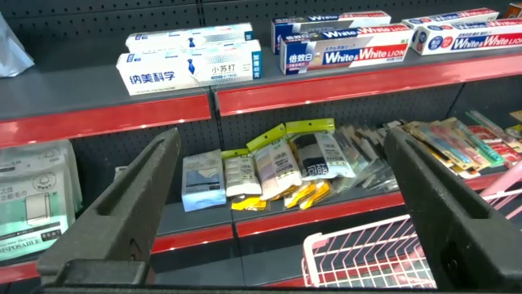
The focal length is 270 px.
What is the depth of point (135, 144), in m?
0.83
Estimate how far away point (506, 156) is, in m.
0.86
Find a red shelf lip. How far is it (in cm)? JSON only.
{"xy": [243, 100], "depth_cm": 43.5}
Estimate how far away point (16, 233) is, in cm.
67.2
